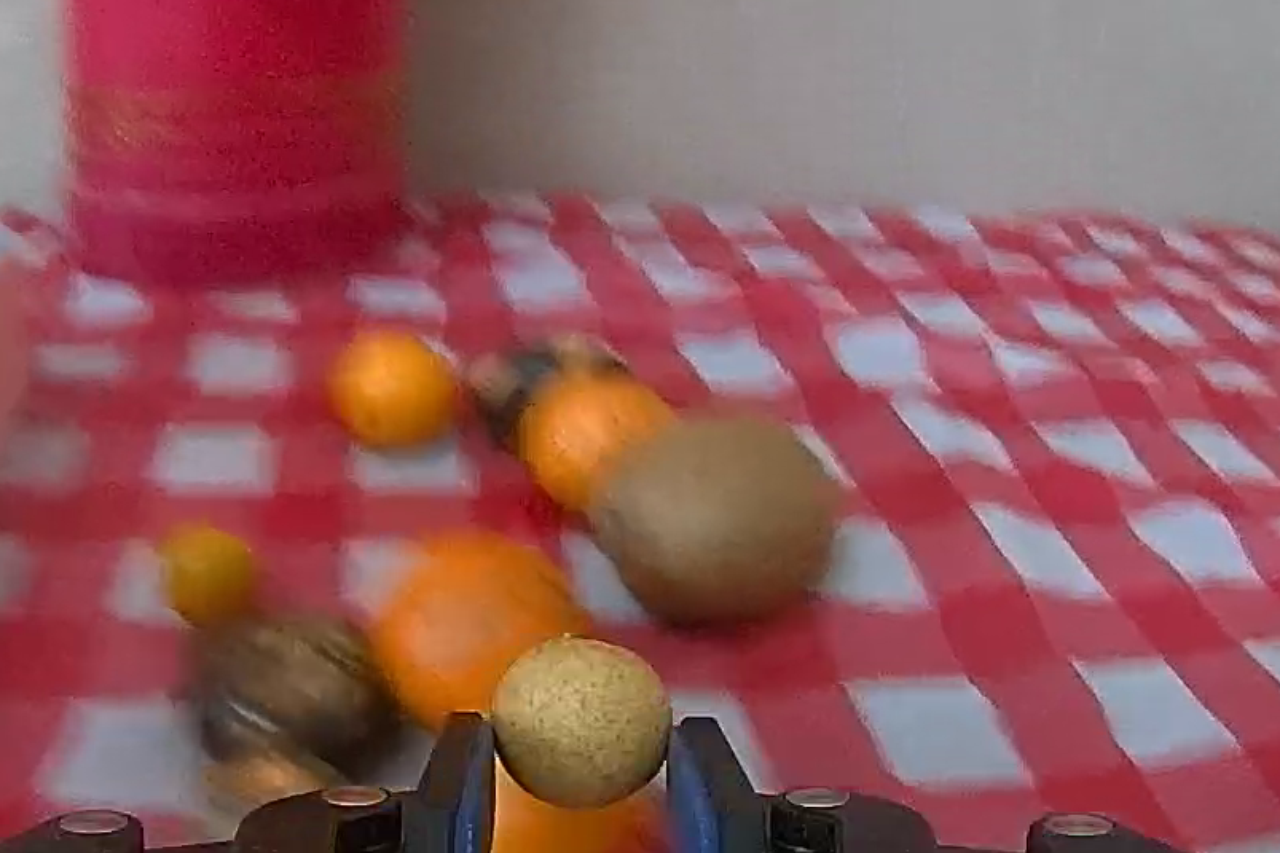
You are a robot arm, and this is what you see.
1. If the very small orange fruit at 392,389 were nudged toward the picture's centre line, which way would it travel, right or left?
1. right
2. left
1
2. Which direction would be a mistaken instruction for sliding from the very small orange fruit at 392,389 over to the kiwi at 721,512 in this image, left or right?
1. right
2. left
2
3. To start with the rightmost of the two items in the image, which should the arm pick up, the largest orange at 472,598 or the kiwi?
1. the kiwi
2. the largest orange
1
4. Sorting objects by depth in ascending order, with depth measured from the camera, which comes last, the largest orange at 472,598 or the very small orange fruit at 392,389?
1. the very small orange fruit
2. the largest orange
1
